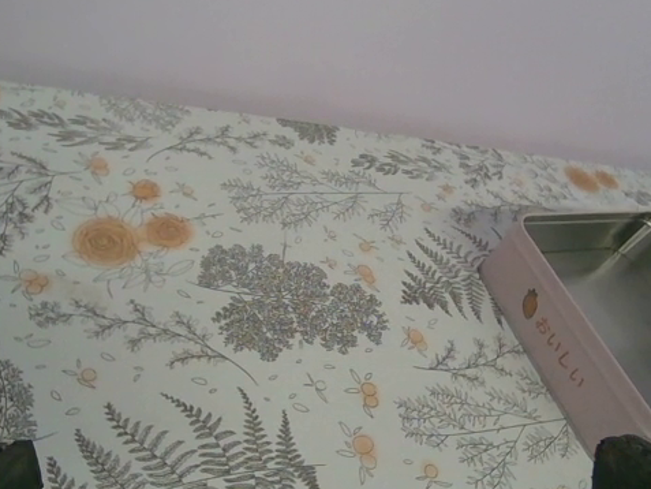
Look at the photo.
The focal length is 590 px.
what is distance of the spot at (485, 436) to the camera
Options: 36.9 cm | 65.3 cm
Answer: 36.9 cm
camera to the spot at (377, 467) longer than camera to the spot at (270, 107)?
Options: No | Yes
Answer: No
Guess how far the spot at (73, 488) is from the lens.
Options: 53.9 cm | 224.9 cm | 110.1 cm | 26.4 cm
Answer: 26.4 cm
